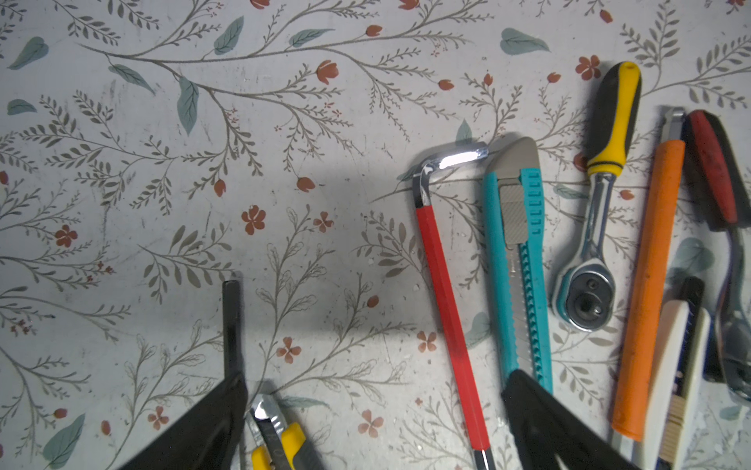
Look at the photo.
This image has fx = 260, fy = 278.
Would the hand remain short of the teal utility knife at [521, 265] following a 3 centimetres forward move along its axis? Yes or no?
Yes
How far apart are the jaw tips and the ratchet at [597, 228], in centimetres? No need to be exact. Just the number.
15
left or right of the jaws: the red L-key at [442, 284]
right
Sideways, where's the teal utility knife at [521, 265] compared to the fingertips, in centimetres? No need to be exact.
right by 9
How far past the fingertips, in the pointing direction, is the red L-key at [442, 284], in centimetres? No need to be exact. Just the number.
6
